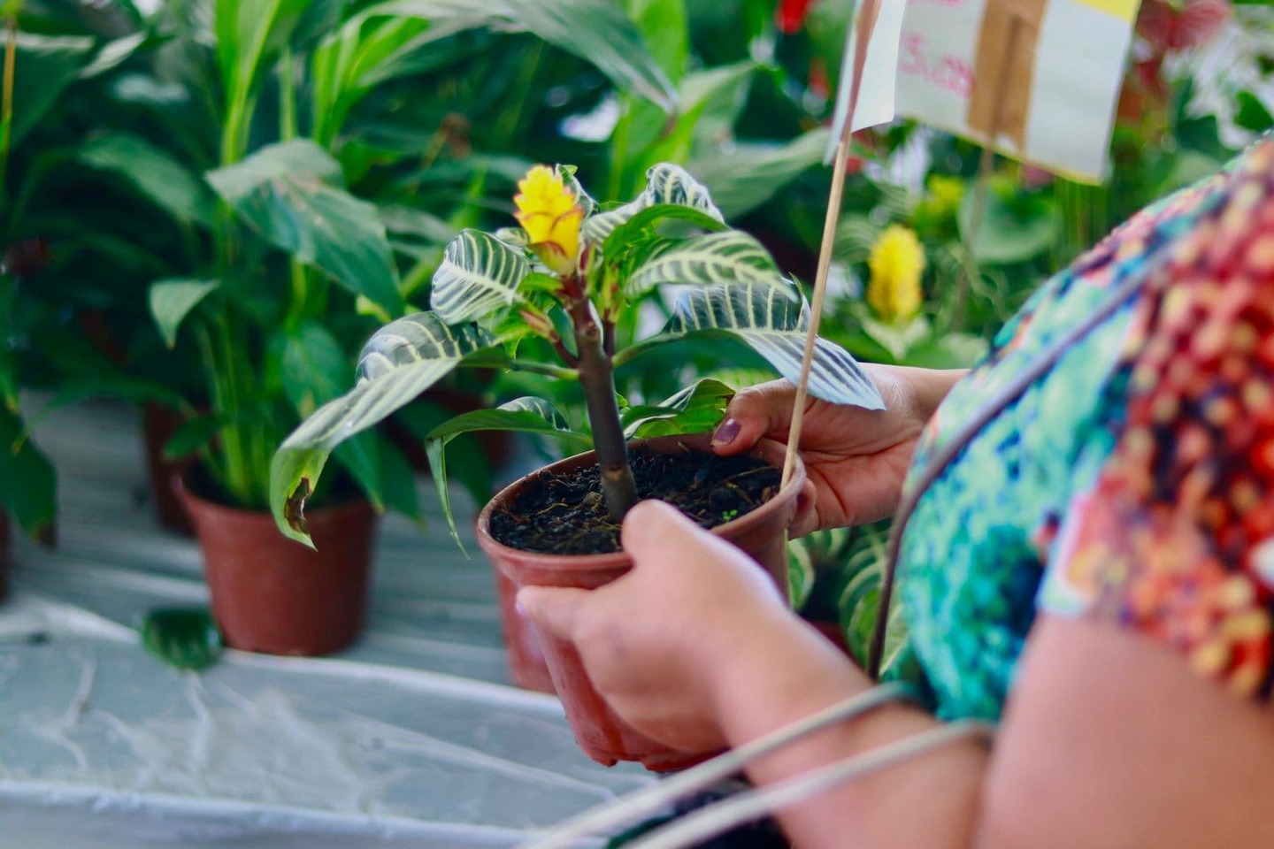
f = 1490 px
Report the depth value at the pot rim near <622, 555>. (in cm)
54.9 cm

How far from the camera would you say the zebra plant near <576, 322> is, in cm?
58.3 cm

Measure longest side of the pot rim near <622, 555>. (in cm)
12.9 cm

